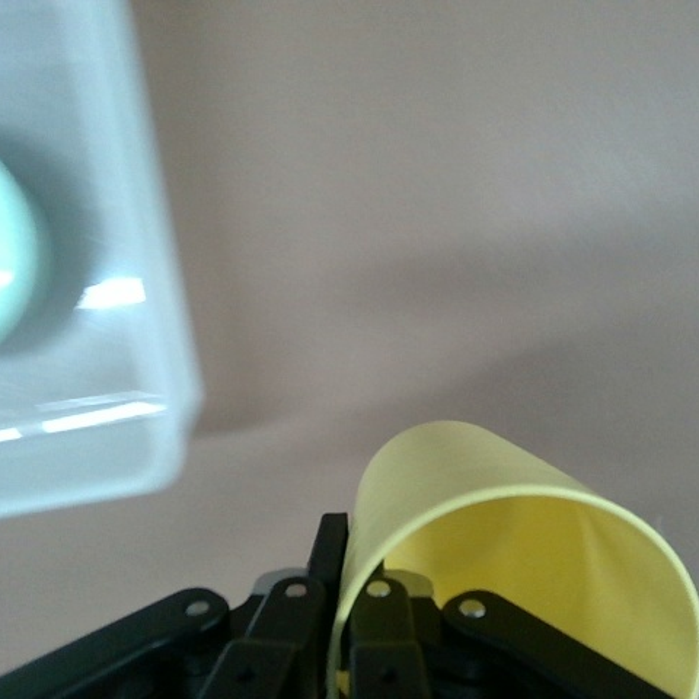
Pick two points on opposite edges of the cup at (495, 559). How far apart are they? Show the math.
True size ~ 7.4 cm
Endpoints: (345, 559), (679, 559)
Size in the image = 679 - 345 = 334 px
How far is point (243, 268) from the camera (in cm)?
29.9
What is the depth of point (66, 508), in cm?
30.1
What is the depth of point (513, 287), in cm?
32.0
